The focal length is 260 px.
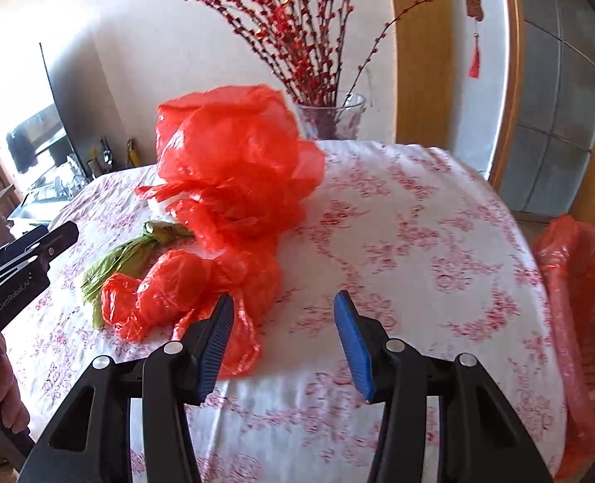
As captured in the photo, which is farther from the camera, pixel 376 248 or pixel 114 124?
pixel 114 124

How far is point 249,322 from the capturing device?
0.151m

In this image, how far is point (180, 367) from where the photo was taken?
0.217 feet

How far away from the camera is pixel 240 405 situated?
0.420 ft

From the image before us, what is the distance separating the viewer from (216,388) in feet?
0.445

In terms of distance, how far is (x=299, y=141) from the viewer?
204 millimetres

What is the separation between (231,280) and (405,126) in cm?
69.3

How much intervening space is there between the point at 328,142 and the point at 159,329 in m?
0.281

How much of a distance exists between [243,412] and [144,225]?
195mm

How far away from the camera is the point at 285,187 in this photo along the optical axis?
0.198 m

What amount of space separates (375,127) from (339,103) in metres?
0.300

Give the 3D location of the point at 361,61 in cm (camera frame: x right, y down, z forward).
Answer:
(17.9, -48.0, 54.5)

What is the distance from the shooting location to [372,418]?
0.116m

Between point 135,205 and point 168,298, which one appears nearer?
point 168,298

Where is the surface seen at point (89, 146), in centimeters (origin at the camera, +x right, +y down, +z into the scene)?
(-104.2, -47.2, 89.9)

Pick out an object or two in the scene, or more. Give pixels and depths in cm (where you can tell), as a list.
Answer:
- red plastic bags [226, 180]: 18.0 cm
- red-lined trash basket [582, 295]

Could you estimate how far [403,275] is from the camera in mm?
185

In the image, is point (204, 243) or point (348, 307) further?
point (204, 243)
